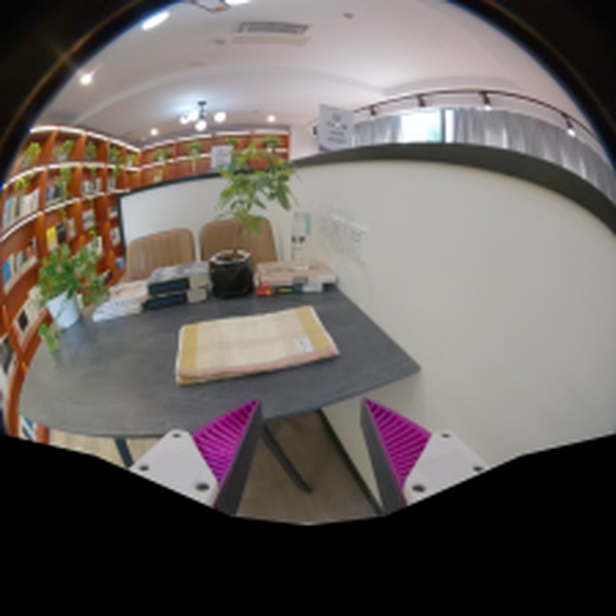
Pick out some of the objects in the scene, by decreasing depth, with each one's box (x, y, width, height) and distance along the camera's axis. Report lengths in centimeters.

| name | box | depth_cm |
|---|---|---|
| potted plant | [187, 140, 17, 33] | 351.0 |
| gray curtain | [355, 116, 47, 30] | 234.6 |
| white sign | [212, 146, 22, 24] | 141.5 |
| brown chair | [201, 217, 77, 47] | 116.0 |
| brown chair | [126, 228, 69, 52] | 104.0 |
| white sign | [319, 104, 36, 47] | 69.1 |
| potted plant | [209, 140, 85, 157] | 68.3 |
| book | [143, 289, 63, 22] | 65.7 |
| book | [148, 261, 61, 36] | 65.0 |
| folded beige towel | [176, 305, 162, 80] | 50.0 |

